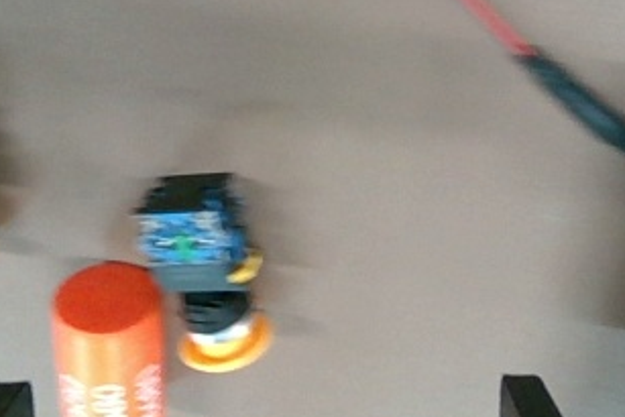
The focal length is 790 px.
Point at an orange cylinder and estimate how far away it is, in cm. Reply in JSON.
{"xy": [108, 344], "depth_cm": 32.7}
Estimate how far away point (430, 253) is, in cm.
32.1
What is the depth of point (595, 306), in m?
0.315
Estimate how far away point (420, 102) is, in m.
0.290
